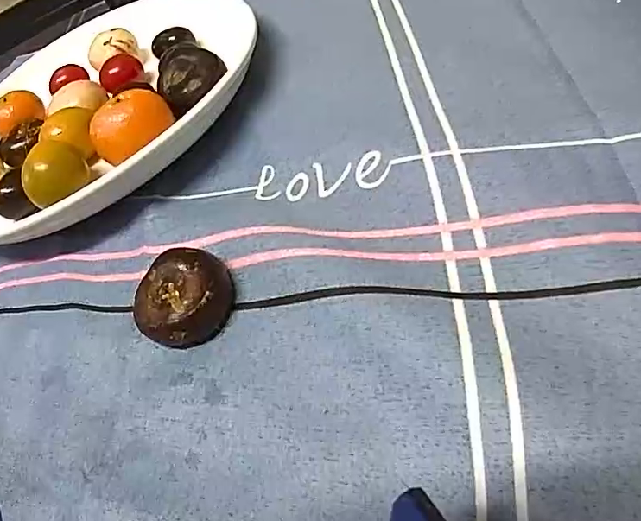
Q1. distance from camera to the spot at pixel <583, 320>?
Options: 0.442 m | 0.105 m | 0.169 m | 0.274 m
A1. 0.169 m

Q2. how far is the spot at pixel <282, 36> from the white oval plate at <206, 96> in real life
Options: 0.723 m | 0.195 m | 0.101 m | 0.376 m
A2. 0.101 m

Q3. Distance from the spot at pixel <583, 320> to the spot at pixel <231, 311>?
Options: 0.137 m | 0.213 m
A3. 0.137 m

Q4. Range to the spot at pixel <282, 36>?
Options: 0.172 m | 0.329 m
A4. 0.329 m

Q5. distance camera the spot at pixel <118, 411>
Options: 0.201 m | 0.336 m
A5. 0.201 m

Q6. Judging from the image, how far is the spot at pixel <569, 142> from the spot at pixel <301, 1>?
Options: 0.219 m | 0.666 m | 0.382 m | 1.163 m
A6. 0.219 m

